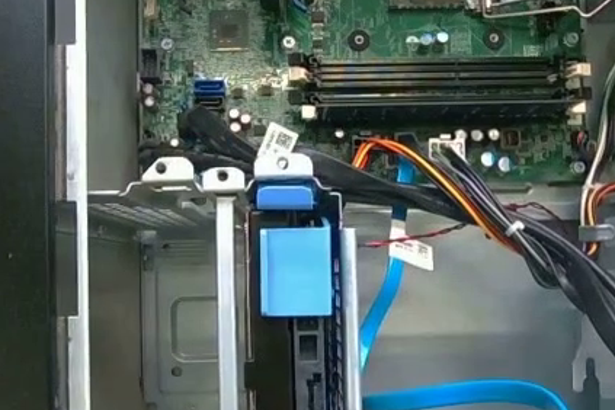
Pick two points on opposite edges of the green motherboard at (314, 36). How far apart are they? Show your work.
Actual size ≈ 24.2 cm
Edges: (141, 36), (580, 36)
Size in pixels = 580 - 141 = 439 px
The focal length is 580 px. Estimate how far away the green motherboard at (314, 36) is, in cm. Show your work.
Distance from the camera = focal length · actual size / size in pixels = 580 · 24.2 / 439 = 32.0 cm
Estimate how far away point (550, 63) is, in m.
0.310
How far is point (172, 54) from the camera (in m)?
0.313
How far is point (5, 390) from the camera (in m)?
0.151
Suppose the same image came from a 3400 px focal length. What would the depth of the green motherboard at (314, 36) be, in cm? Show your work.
Distance from the camera = focal length · actual size / size in pixels = 3400 · 24.2 / 439 = 187.4 cm
